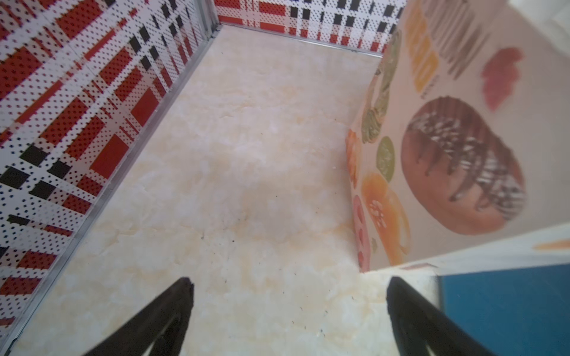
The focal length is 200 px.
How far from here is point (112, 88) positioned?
331 millimetres

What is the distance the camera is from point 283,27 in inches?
20.75

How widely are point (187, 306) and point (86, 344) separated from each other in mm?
254

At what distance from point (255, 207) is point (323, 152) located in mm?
147

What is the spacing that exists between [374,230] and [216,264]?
20.5 cm

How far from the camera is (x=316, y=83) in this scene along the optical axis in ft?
1.423

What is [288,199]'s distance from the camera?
0.315 m

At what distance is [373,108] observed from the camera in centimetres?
22.0

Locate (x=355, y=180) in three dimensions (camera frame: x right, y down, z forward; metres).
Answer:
(0.092, 0.006, 0.280)

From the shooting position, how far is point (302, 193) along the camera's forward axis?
1.051 ft

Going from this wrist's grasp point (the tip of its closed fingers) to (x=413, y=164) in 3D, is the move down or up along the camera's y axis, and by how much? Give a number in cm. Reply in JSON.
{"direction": "up", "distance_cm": 5.8}

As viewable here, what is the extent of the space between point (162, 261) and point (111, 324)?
0.075 meters

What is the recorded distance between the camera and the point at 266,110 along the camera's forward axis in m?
0.391

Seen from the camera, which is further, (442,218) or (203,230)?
(203,230)

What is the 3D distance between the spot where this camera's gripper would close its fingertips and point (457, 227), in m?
0.100

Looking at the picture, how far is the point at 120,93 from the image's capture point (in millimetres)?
349

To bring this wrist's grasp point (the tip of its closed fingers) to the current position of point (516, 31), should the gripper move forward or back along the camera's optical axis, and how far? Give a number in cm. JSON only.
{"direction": "back", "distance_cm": 2.1}

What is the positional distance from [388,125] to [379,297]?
21.1 centimetres

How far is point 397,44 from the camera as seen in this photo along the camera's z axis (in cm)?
16.8

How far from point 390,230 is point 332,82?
346 millimetres

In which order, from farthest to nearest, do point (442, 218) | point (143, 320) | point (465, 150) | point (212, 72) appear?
point (212, 72) → point (442, 218) → point (465, 150) → point (143, 320)

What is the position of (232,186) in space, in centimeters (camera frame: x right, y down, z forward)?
(-9.0, 1.6, 31.9)

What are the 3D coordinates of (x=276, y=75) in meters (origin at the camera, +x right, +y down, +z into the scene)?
(-0.029, -0.204, 0.437)

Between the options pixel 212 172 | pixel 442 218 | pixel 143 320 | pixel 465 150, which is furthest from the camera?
pixel 212 172

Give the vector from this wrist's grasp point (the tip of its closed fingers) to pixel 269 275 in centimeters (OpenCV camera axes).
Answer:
(-2.6, 7.4, 17.2)

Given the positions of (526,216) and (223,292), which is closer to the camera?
(526,216)

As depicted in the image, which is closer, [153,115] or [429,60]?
[429,60]
